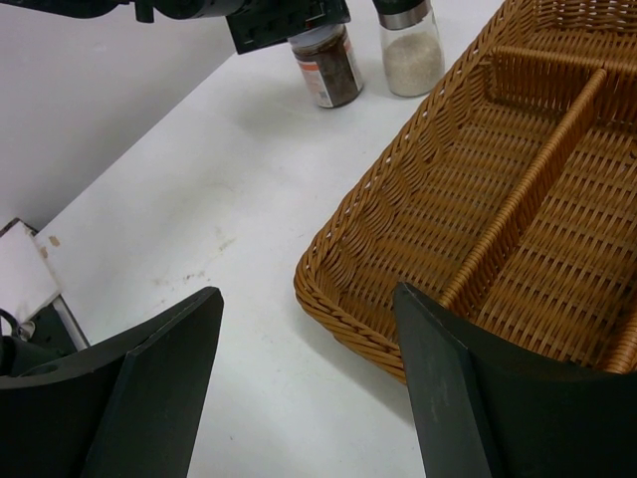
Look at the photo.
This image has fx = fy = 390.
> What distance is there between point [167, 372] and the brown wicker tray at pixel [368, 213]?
It comes to 228 millimetres.
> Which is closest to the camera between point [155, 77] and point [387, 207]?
Point [387, 207] is nearer.
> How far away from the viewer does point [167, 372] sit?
The depth is 97 millimetres.
